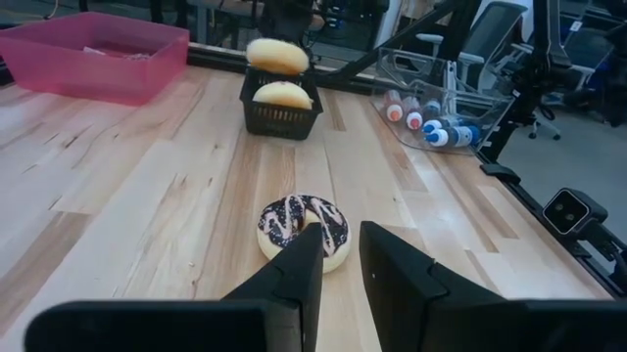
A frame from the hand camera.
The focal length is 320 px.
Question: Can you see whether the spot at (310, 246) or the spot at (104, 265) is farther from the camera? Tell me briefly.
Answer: The spot at (104, 265) is the farther one.

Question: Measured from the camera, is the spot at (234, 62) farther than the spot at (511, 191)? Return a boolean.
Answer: true

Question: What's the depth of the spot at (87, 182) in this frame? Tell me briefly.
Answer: 30.6 cm, roughly.

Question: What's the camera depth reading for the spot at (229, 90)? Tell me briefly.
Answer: 58.3 cm, roughly.

